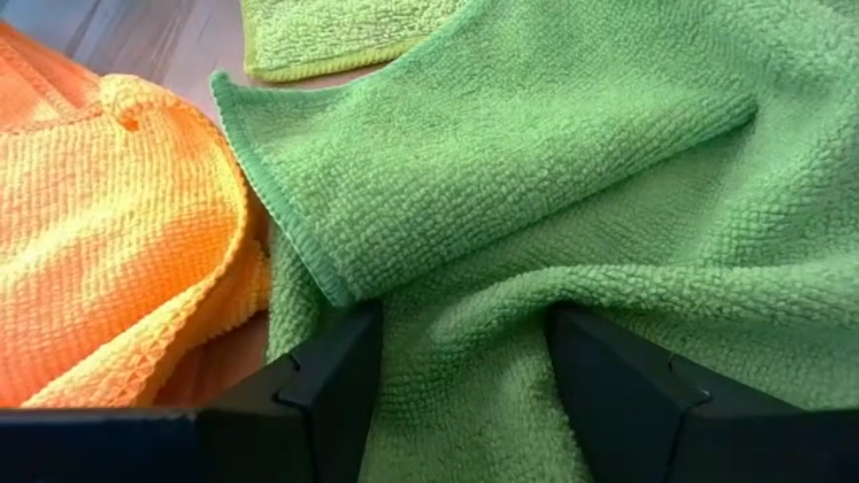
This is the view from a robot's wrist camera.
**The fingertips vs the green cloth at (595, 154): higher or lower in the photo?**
The fingertips are lower in the photo.

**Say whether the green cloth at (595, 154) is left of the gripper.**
no

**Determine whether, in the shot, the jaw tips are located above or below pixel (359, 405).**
In the shot, the jaw tips are above pixel (359, 405).

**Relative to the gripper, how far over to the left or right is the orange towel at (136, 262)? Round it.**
Just about 0.08m to the left.

